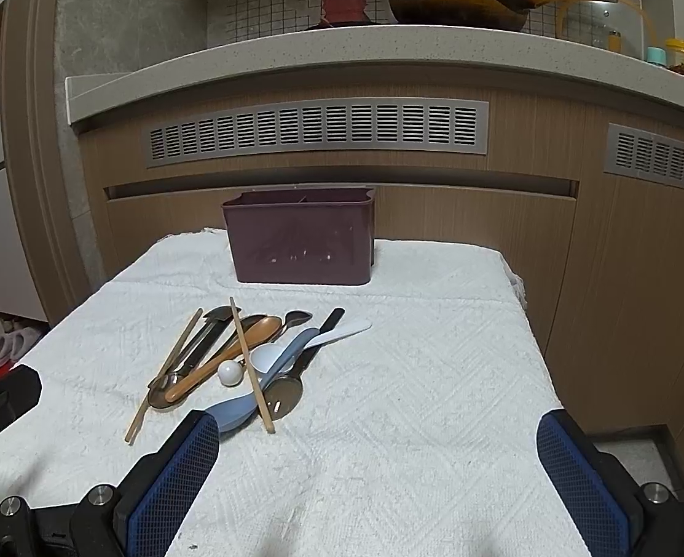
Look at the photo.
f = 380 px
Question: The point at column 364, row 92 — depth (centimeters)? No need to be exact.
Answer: Roughly 50 centimeters from the viewpoint.

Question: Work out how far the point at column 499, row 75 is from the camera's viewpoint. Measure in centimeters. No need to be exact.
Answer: Roughly 45 centimeters from the viewpoint.

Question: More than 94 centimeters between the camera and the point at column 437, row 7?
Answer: no

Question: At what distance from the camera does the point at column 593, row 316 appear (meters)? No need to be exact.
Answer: Around 0.56 meters.

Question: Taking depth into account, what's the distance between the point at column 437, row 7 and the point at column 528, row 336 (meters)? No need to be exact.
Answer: Around 0.63 meters, point to point.

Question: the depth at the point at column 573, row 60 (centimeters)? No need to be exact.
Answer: That's 39 centimeters.

